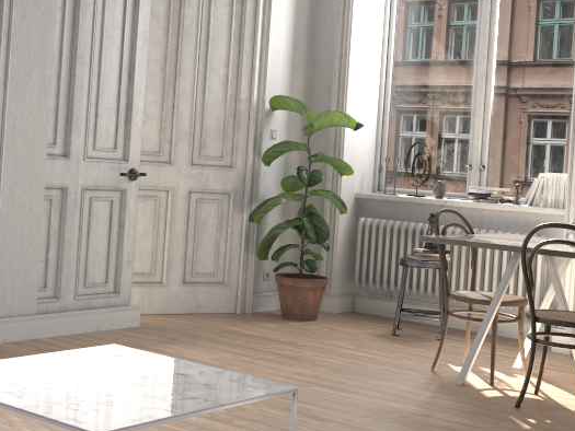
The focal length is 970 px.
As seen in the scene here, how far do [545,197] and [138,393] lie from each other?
15.0 feet

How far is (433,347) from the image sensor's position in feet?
20.8

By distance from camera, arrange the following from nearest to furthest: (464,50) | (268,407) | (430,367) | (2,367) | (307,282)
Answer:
1. (2,367)
2. (268,407)
3. (430,367)
4. (307,282)
5. (464,50)

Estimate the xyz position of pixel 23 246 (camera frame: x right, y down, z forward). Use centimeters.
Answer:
(-152, 18, 559)

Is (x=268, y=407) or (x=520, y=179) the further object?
(x=520, y=179)

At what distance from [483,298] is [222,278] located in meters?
2.34

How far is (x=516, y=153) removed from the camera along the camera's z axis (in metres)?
7.20

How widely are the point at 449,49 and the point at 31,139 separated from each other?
11.4 feet

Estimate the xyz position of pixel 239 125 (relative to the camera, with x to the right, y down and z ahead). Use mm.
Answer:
(-354, -664, 7105)

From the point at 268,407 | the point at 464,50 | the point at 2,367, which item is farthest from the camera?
the point at 464,50

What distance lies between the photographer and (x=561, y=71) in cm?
700

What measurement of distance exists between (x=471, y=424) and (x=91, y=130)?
9.70ft

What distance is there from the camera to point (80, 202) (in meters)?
5.93

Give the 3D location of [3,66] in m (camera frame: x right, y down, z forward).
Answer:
(-1.58, -0.83, 5.36)

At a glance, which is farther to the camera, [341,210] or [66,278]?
[341,210]

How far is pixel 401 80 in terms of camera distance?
7785 millimetres

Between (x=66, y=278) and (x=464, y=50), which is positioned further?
(x=464, y=50)

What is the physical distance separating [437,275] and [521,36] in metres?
1.88

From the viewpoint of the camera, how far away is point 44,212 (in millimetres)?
5740

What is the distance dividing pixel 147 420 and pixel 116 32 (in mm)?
3927

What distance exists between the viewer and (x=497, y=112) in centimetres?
729

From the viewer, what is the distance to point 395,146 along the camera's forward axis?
25.7ft

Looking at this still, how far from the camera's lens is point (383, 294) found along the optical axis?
761cm
